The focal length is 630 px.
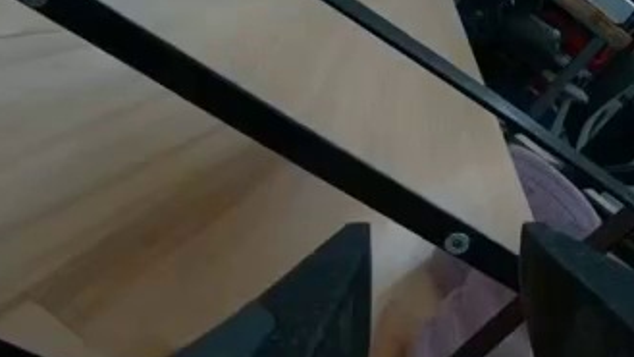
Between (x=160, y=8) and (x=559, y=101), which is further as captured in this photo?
(x=559, y=101)

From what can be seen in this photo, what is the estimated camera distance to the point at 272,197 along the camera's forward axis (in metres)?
0.411

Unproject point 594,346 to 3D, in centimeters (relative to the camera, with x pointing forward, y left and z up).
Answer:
(7.3, -3.4, -2.0)

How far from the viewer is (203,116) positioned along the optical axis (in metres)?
0.437

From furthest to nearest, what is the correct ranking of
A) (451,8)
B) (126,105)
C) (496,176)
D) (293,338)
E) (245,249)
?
(451,8)
(126,105)
(245,249)
(496,176)
(293,338)

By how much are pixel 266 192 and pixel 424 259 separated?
131 mm

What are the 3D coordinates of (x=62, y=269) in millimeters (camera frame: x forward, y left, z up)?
(284, 107, -38)

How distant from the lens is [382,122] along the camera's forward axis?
0.198 metres

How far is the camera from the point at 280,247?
376mm

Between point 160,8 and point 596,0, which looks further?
point 596,0

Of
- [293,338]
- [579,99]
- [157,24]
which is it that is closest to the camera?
[293,338]

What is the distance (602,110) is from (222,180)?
8.750ft

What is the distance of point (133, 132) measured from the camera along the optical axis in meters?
0.383

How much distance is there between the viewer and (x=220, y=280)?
330mm

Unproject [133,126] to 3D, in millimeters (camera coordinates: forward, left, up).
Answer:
(387, 108, 32)

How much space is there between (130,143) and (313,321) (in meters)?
0.322

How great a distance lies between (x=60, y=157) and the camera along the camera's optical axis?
334 millimetres

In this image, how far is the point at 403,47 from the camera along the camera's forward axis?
149 mm

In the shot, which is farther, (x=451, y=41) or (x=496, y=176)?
(x=451, y=41)

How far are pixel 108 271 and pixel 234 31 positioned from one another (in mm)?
153

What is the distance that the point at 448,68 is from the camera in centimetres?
15.4

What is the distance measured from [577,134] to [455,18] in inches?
106.20

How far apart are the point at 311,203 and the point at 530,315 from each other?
1.106 feet
